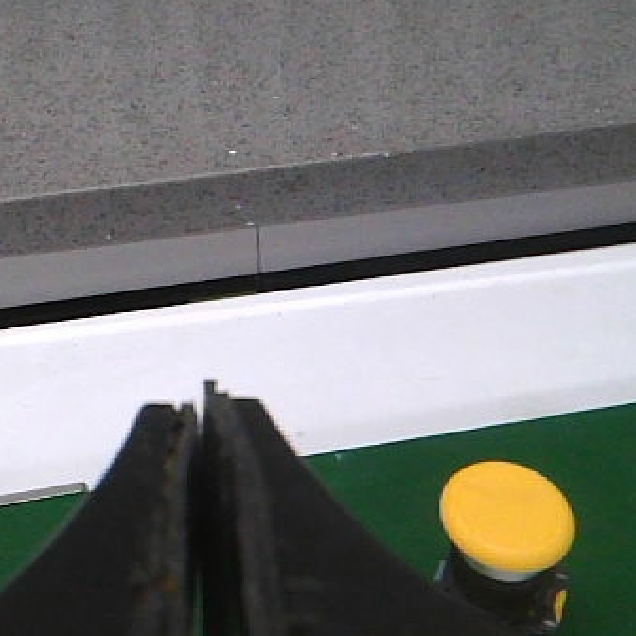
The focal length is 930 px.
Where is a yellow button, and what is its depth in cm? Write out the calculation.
Location: (506, 515)
Endpoints: (441, 518), (572, 518)
Span in the image = 572 − 441 = 131 px
Actual span ≈ 3.7 cm
Depth = focal length × actual span ÷ span in the image = 930 × 3.7 ÷ 131 = 26.3 cm
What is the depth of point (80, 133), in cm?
56.8
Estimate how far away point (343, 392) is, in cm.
50.9
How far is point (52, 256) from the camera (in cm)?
55.3
